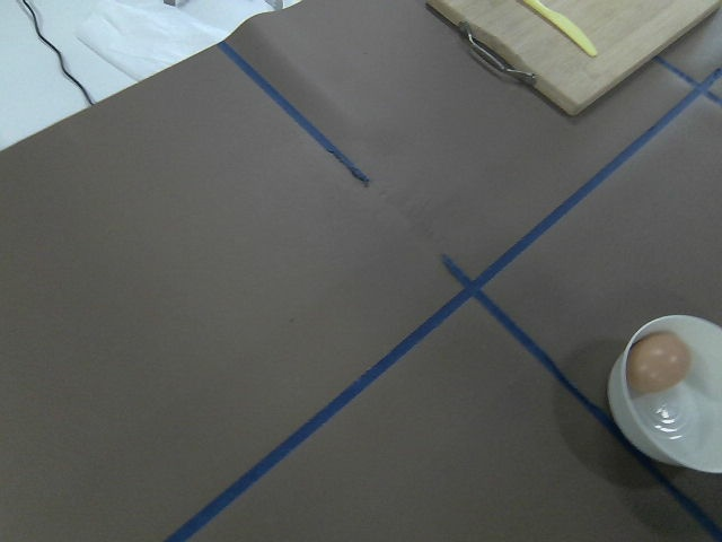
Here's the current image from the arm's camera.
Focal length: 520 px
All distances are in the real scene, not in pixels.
Distance of point x=413, y=445 relative to point x=20, y=465?
27.7 centimetres
Point x=669, y=47 to point x=311, y=283, how far?
55.1 centimetres
Give the depth of point x=413, y=445 relative to the camera.
40.5 centimetres
